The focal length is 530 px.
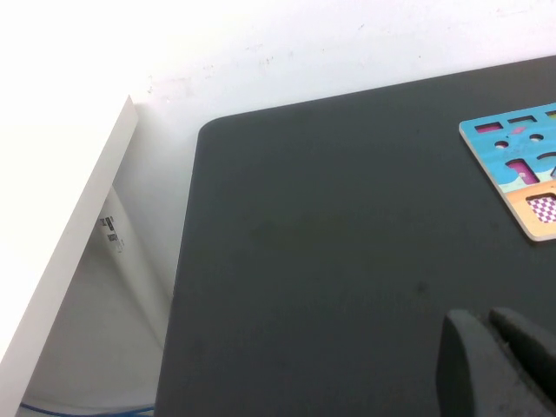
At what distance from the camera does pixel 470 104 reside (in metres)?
0.57

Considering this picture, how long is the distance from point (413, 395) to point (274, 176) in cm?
27.4

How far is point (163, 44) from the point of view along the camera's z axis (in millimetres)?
646

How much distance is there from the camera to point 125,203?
0.79 meters

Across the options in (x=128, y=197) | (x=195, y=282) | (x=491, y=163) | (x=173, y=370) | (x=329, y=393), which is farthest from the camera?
(x=128, y=197)

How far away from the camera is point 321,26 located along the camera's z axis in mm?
626

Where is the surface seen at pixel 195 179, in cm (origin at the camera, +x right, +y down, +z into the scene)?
(-8.9, -3.6, 55.9)

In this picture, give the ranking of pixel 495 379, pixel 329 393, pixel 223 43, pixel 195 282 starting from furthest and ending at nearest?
pixel 223 43
pixel 195 282
pixel 329 393
pixel 495 379

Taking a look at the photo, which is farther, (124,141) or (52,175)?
(124,141)

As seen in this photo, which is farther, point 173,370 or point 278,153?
point 278,153

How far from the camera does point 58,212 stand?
52.3cm

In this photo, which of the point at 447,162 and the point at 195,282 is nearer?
the point at 195,282

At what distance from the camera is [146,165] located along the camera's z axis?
0.75 m

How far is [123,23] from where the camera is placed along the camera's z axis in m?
0.63

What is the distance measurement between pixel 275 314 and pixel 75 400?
0.74 metres

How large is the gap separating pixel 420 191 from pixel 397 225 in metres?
0.05

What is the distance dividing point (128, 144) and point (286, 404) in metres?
0.45

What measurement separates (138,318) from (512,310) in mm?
632

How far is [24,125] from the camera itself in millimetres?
692

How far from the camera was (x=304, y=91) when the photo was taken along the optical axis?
67.2cm

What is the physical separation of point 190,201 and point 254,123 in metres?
0.16

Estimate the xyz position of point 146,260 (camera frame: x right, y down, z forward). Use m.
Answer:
(-0.204, 0.072, 0.806)

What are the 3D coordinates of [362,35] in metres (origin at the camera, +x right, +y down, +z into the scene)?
(0.098, -0.211, 0.630)
